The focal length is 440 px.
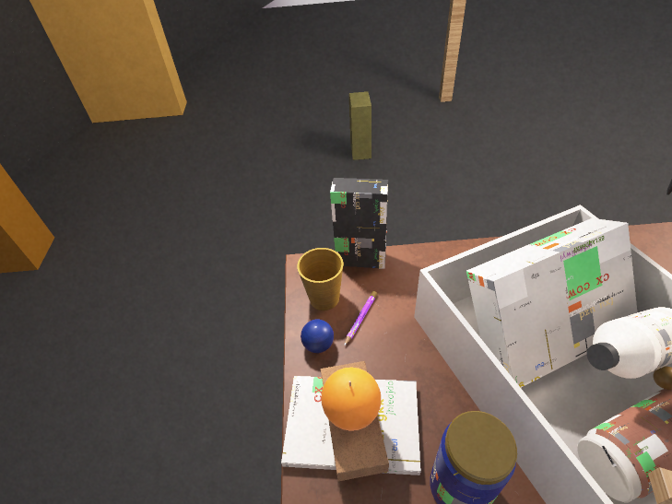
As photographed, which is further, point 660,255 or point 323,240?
point 323,240

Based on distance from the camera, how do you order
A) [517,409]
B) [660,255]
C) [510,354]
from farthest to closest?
1. [660,255]
2. [510,354]
3. [517,409]

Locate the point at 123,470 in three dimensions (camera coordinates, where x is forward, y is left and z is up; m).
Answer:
(1.508, 0.721, -0.739)

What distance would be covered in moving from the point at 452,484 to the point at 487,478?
52 millimetres

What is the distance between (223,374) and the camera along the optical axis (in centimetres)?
172.8

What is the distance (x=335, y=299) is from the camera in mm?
740

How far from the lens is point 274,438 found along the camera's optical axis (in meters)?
1.553

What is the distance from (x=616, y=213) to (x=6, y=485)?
2.764m

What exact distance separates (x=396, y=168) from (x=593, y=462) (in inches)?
84.31

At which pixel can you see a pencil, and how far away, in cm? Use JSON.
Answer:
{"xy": [360, 317], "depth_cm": 73.0}

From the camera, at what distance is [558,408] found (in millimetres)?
618

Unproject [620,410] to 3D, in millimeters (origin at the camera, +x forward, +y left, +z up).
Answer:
(611, -388, -216)

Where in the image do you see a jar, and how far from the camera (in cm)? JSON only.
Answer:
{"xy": [472, 464], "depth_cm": 43.8}

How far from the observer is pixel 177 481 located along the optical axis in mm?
1474

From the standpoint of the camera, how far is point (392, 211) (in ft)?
7.558

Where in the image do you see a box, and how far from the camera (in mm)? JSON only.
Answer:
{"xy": [553, 297], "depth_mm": 597}

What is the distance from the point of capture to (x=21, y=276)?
2.140 metres

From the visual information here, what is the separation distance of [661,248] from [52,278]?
7.716ft

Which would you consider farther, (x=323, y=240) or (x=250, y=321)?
(x=323, y=240)

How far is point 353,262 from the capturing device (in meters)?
0.806
